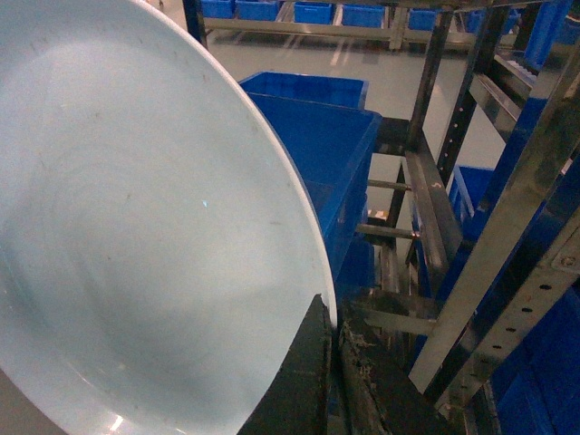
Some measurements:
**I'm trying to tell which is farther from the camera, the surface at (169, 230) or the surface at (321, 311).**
the surface at (169, 230)

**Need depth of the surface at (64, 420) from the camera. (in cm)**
~15.8cm

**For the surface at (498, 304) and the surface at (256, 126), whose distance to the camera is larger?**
the surface at (498, 304)

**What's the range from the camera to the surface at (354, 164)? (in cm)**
~45.9cm

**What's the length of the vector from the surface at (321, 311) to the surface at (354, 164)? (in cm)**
~38.9cm

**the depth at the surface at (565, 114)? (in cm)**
~27.5cm

